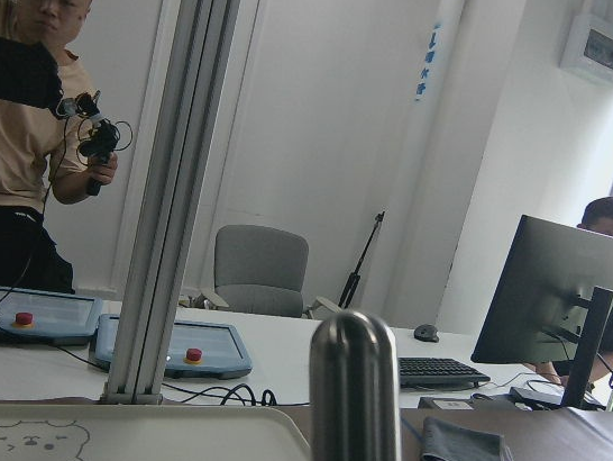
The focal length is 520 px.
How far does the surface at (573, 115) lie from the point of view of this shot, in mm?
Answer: It's roughly 2527 millimeters from the lens.
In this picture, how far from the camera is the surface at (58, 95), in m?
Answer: It's roughly 1.147 meters from the lens.
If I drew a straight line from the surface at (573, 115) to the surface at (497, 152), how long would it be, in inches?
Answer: My estimate is 19.3 inches.
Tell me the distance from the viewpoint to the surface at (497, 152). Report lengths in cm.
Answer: It's 238.2 centimeters away.
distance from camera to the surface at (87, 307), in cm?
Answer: Roughly 115.3 centimeters.
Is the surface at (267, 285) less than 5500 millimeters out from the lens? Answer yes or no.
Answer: Yes.
